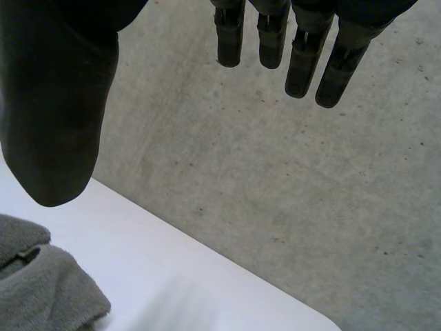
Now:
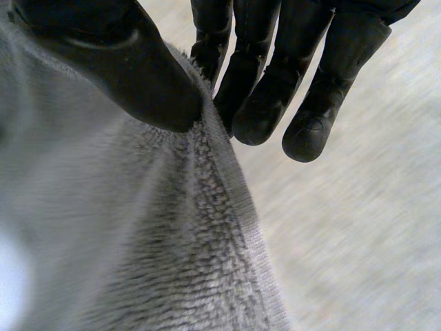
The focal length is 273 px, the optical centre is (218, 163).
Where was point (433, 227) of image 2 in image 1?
[350, 140]
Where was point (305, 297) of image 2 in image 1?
[273, 223]
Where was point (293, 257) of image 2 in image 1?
[256, 196]
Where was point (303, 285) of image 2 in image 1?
[269, 215]
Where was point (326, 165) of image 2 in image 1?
[261, 116]
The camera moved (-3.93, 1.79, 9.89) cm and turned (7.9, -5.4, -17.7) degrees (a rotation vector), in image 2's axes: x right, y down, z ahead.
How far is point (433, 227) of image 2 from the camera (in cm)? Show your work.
Same point in image 1: (350, 140)
Lens distortion: small
Corrected for the turn = (350, 140) rotated by (-7.9, 5.4, 17.7) degrees = (379, 225)
Shift in x = 379 - 433 = -54 px
Pixels from centre = 379 - 218 = 161 px
Depth = (focal length * move right - pixels from centre * move ahead) / shift = (273 * (-3.93) - 161 * 9.89) / (-54) = (-1072.89 - 1592.29) / (-54) = -2665.18 / (-54) = 49.4 cm
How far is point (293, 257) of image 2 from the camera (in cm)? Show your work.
Same point in image 1: (256, 196)
Lens distortion: small
Corrected for the turn = (256, 196) rotated by (-7.9, 5.4, 17.7) degrees = (265, 250)
Shift in x = 265 - 293 = -28 px
Pixels from centre = 265 - 218 = 47 px
Depth = (focal length * move right - pixels from centre * move ahead) / shift = (273 * (-3.93) - 47 * 9.89) / (-28) = (-1072.89 - 464.83) / (-28) = -1537.72 / (-28) = 54.9 cm
